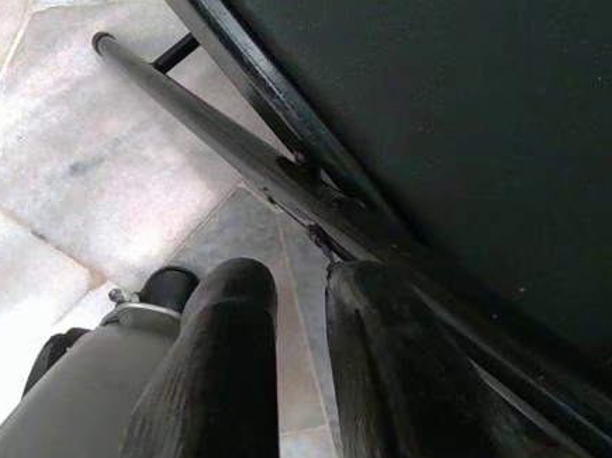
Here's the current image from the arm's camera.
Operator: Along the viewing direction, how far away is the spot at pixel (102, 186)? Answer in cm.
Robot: About 62 centimeters
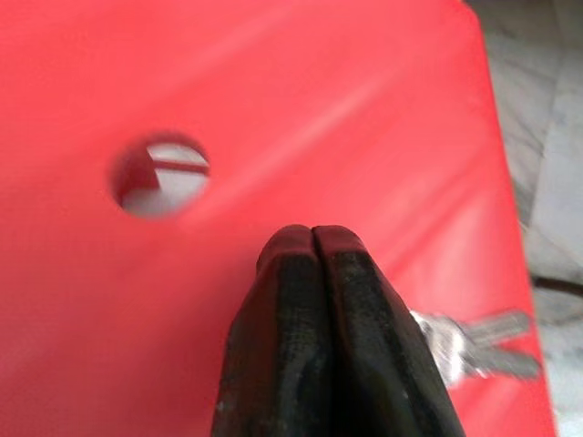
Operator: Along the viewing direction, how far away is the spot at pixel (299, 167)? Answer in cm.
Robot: About 12 centimeters
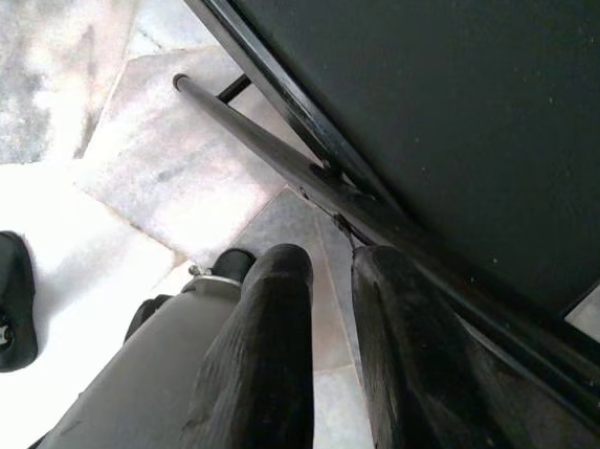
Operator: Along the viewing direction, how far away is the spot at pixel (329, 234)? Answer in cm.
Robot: About 66 centimeters
